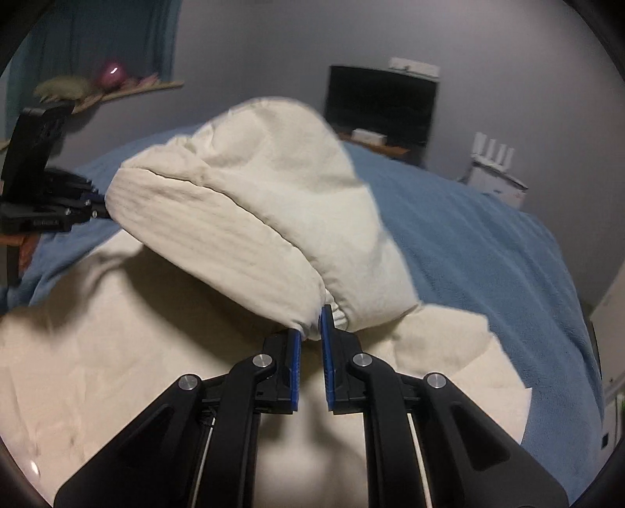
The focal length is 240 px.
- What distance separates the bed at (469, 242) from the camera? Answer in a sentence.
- By my estimate, the bed at (469, 242) is 13.5 inches from the camera.
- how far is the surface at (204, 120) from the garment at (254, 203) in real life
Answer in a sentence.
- The segment joining the garment at (254, 203) and the surface at (204, 120) has a length of 78.4 inches.
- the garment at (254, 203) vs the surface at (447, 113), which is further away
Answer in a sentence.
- Between the surface at (447, 113) and the garment at (254, 203), the one that lies farther from the camera is the surface at (447, 113).
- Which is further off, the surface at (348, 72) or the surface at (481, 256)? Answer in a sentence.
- Measured from the camera, the farther of the surface at (348, 72) and the surface at (481, 256) is the surface at (348, 72).
